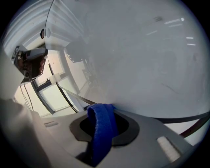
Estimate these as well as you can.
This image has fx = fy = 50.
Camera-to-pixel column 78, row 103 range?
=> Approximately 1014 millimeters
